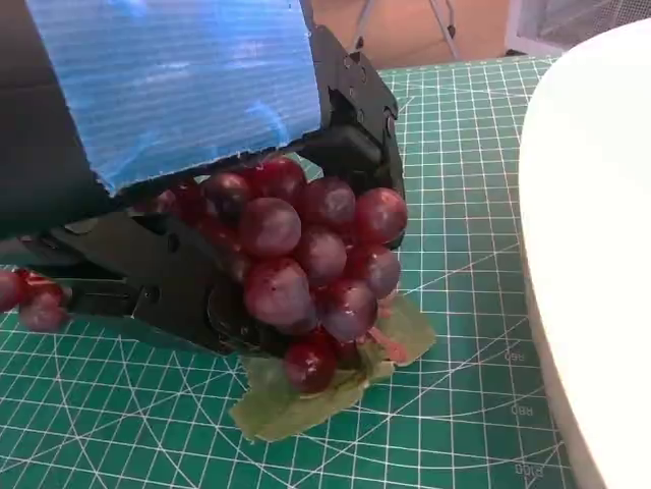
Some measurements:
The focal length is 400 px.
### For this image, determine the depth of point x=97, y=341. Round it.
That's 7 in.

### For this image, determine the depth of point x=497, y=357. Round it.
That's 5 in.

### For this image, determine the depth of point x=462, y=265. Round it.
That's 6 in.

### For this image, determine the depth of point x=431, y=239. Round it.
That's 7 in.

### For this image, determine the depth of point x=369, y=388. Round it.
That's 5 in.

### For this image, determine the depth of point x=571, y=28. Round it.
That's 65 in.

